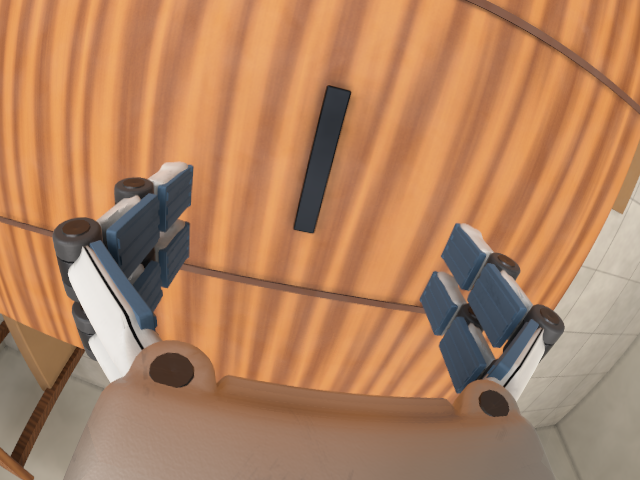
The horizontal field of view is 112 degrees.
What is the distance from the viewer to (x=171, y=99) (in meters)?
0.24

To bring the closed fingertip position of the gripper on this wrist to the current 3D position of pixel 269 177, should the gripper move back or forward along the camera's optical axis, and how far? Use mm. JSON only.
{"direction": "forward", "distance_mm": 127}

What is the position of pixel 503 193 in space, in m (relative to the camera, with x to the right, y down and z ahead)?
(0.179, -0.045, 0.283)

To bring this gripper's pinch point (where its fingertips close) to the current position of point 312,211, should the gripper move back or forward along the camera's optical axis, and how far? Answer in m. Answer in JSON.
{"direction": "forward", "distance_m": 0.135}

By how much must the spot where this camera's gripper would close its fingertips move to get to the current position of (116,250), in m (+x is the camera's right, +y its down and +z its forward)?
(-0.056, 0.003, -0.070)

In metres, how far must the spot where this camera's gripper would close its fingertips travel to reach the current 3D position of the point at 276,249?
0.17

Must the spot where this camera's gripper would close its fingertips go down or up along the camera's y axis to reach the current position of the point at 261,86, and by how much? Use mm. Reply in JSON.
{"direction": "up", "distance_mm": 122}

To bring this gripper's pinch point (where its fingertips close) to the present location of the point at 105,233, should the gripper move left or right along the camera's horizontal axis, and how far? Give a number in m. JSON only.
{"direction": "left", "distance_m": 0.063}

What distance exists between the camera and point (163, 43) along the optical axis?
21.4cm

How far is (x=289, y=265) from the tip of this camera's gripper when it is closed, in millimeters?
177

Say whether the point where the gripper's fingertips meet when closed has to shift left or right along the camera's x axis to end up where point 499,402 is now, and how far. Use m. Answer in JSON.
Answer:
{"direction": "right", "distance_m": 0.038}

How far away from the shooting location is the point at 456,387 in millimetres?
114

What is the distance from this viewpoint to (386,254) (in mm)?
316

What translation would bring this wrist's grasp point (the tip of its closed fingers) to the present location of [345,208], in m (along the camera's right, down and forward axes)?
(0.023, -0.028, 0.143)

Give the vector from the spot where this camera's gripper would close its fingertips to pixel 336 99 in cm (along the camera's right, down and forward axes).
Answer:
(1.3, -10.8, 8.8)

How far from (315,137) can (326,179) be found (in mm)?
37

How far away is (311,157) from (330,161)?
1.6cm

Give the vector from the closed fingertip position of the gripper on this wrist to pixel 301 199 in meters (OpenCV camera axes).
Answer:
(-0.015, -0.034, 0.129)

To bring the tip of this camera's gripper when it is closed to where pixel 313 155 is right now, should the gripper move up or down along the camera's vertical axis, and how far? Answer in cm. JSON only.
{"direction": "up", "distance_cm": 6.8}

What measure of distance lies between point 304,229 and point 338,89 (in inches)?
4.92
